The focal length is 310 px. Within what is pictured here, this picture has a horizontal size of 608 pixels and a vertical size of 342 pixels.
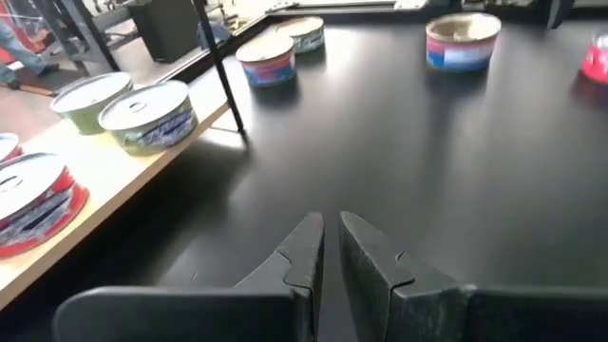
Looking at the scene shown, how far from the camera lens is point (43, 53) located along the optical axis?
3582mm

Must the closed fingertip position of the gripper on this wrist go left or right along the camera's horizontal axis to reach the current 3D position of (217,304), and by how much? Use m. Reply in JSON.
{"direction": "left", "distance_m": 0.020}

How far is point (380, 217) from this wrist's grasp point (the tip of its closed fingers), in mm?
144

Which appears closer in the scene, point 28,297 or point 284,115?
point 28,297

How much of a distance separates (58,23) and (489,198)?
14.062ft

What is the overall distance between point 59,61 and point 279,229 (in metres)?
4.748

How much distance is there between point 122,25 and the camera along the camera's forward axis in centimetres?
335.2

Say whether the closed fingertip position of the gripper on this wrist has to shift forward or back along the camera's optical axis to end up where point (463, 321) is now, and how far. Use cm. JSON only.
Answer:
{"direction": "back", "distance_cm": 7.2}

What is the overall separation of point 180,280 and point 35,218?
0.366ft

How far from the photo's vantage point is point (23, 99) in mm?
3137

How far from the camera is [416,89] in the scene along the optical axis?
0.376 m

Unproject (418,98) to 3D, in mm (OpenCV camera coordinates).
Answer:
(132, -89, 362)

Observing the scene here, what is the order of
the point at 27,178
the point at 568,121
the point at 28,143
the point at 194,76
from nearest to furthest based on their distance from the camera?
the point at 27,178 → the point at 568,121 → the point at 28,143 → the point at 194,76

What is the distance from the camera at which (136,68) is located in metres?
3.234

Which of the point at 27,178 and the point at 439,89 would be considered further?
the point at 439,89

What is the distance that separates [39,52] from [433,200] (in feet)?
15.826

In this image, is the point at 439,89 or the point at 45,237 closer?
the point at 45,237

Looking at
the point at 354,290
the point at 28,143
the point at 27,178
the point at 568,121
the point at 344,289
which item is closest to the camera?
the point at 354,290

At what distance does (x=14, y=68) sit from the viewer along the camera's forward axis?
11.312 ft

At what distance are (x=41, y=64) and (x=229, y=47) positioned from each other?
13.853ft

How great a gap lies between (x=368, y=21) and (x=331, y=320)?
561mm

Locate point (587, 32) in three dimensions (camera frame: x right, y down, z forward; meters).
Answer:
(0.374, -0.188, 0.406)

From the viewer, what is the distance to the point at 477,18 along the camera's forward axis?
41.2cm

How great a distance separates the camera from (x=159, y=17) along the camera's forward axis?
9.753 ft

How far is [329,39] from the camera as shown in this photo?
553mm

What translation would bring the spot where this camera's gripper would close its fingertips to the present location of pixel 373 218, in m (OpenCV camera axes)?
(0.043, 0.017, 0.135)

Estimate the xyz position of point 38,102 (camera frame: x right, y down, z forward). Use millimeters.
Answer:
(-2647, -709, 3006)
